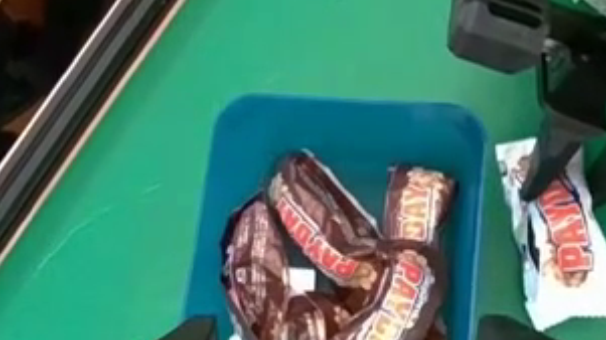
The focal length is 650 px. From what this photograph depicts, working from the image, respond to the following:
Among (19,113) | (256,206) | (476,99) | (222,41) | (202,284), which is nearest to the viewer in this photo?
(202,284)

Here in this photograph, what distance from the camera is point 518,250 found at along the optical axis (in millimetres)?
339

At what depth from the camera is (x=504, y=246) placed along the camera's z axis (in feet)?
1.125

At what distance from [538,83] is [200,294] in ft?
0.561

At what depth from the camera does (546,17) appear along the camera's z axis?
25.8cm

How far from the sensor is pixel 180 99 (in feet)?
1.305

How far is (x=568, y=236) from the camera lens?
312 mm

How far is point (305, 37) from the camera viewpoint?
403 mm

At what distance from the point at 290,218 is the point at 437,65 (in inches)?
5.14

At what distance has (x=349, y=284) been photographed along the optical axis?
0.321 m

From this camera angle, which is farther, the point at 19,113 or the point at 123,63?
the point at 19,113

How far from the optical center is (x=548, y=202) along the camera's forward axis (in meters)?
0.314

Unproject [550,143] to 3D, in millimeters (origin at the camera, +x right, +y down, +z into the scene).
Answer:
(105, -10, 287)

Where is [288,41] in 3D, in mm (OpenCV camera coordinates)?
(-9, -77, 403)

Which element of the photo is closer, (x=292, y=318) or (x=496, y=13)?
(x=496, y=13)

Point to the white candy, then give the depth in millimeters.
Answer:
(560,240), 312 millimeters

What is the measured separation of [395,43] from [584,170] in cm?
12.7

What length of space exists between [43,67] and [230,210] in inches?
27.43

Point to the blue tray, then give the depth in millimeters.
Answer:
(216, 170), 312 millimeters
